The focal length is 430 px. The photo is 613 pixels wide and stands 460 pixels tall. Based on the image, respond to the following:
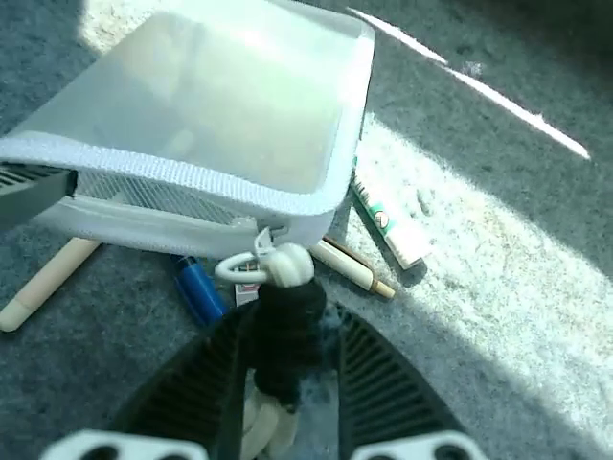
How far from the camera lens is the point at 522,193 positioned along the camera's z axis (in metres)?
0.277

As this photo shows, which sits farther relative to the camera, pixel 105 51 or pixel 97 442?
pixel 105 51

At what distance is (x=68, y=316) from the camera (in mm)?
225

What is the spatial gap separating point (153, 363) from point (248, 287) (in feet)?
0.201

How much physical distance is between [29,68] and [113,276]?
15.3 cm

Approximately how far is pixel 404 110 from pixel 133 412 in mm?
257

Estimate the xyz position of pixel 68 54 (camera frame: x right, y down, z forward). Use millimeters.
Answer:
(-162, -115, 281)

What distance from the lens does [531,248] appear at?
26.4cm

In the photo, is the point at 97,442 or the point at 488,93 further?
the point at 488,93

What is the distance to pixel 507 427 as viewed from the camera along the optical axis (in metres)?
0.225

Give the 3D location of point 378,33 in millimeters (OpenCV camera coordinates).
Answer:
(44, -142, 313)

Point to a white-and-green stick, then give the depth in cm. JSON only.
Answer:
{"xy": [388, 216], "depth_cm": 24.4}

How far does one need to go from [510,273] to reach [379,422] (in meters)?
0.201

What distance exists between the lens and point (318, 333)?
0.111 metres

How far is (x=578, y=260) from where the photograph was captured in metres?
0.264

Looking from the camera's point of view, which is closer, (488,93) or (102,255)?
(102,255)

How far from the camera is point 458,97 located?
0.982 feet

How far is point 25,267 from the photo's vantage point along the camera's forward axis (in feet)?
0.761
